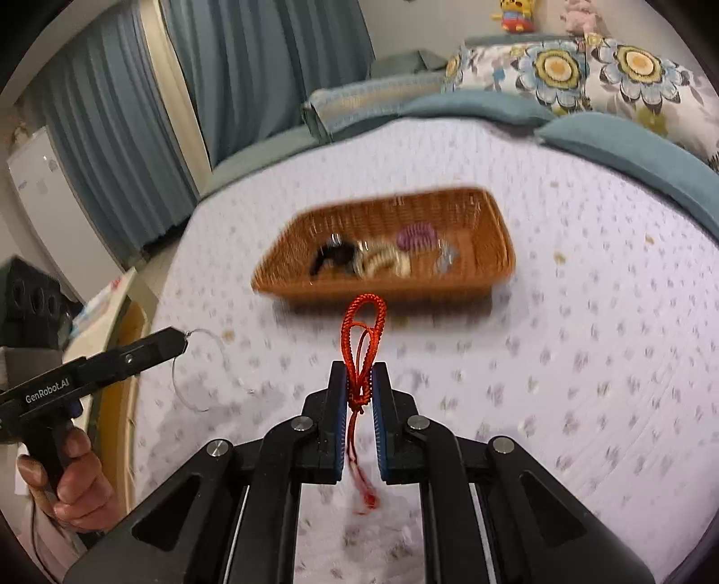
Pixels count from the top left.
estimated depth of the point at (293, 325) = 12.5 in
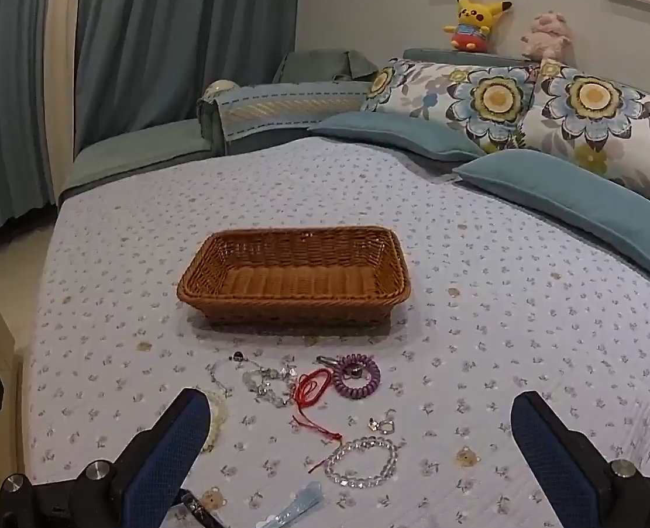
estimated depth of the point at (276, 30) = 86.5 in
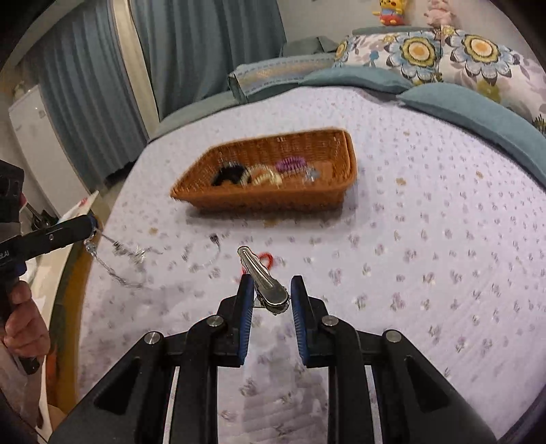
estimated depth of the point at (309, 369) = 5.7 in
